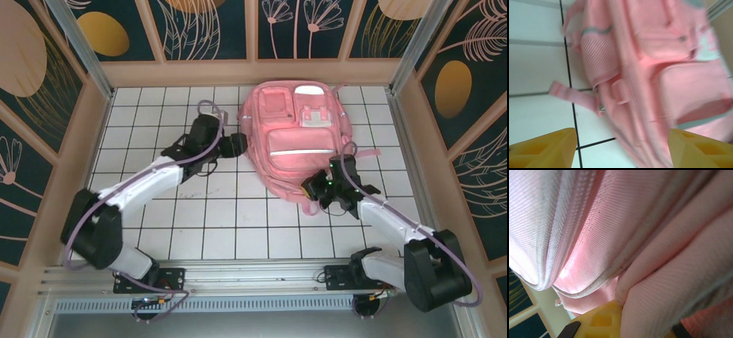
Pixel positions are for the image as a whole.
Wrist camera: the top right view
**Which way must you shift to be aligned with the loose strap at (572,94): left or right?
1) right
2) left**
2

**Find the distance between the loose strap at (572,94) and the camera.
1) 25.6 cm
2) 6.4 cm
3) 10.1 cm
4) 16.1 cm**
1

